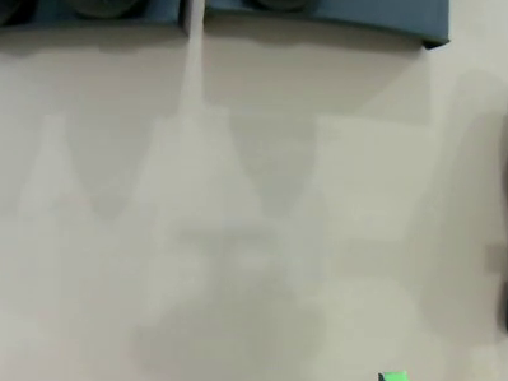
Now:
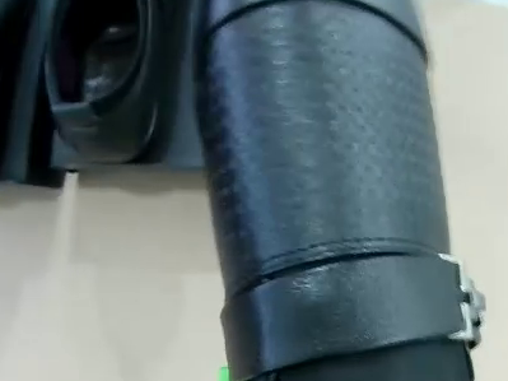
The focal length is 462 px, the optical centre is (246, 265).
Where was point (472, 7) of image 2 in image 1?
out of view
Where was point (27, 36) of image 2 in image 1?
out of view
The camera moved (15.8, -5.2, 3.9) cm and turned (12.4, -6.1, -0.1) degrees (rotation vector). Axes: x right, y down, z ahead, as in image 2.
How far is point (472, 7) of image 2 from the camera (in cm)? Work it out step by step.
In image 1: out of view, so can't triangulate
Estimated depth ≈ 41.3 cm
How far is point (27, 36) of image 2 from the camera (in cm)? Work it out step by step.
In image 1: out of view, so can't triangulate
Estimated depth ≈ 32.2 cm
